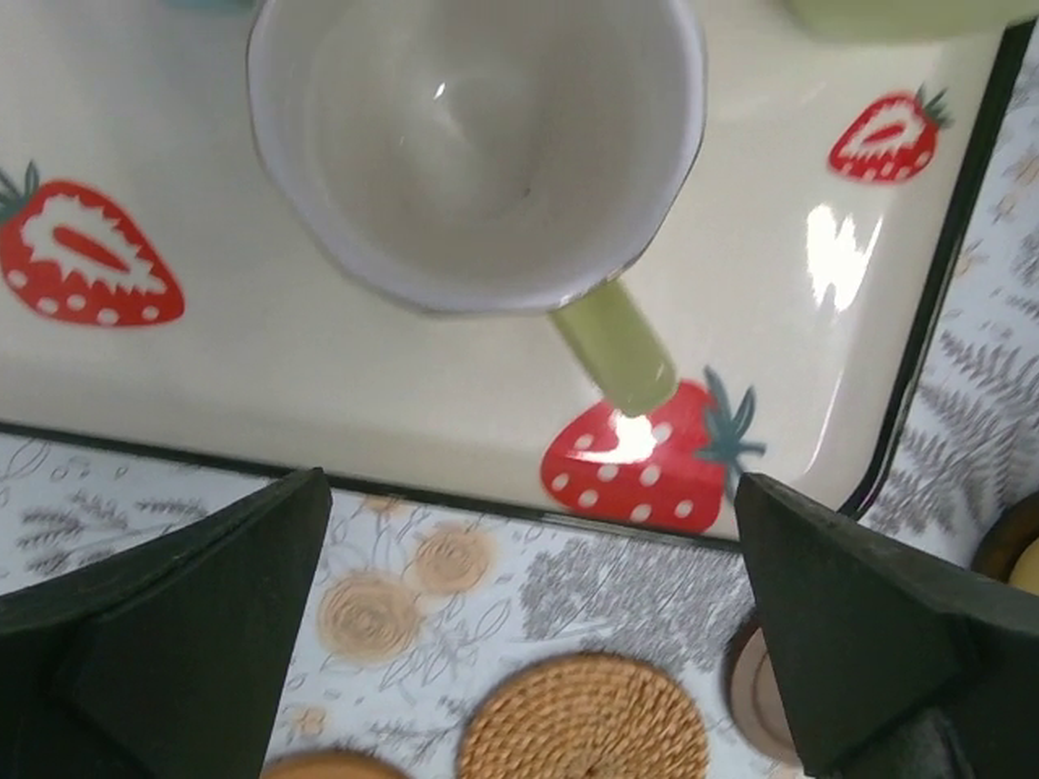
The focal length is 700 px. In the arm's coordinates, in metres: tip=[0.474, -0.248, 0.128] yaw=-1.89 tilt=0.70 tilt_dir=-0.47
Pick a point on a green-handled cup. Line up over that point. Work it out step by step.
Green-handled cup: pixel (481, 146)
Going straight down, the gripper lands at: (495, 393)
Gap right in the picture ≈ -0.005 m
Gap up in the picture ≈ 0.086 m
Picture right, in the arm's axes = (cos(yaw), sin(yaw)) = (cos(-1.89), sin(-1.89)) = (-0.314, -0.949)
Picture up, in the arm's axes = (-sin(yaw), cos(yaw)) = (0.949, -0.314)
Move = gap right * picture right + gap up * picture up = -0.005 * (-0.314, -0.949) + 0.086 * (0.949, -0.314) = (0.083, -0.022) m
Target = tip + move = (0.474, -0.248) + (0.083, -0.022) = (0.557, -0.270) m
Distance to move = sqrt(0.083^2 + (-0.022)^2) = 0.086 m
Lined up already (within 0.02 m)? 0.086 >= 0.02, so no
